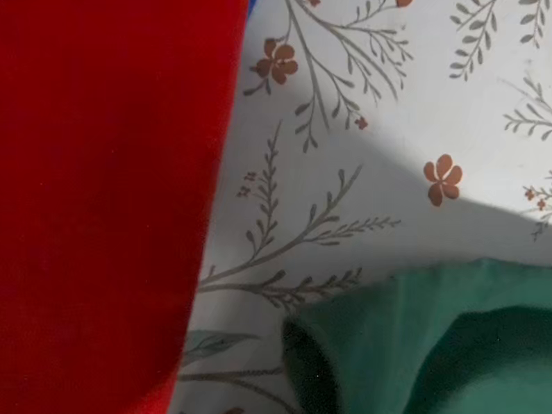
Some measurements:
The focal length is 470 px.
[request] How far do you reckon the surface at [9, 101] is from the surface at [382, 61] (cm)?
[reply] 11.6 cm
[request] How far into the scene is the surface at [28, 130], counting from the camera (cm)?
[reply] 8.5 cm
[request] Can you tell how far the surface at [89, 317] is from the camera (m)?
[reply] 0.097 m
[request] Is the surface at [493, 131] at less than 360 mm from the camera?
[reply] yes
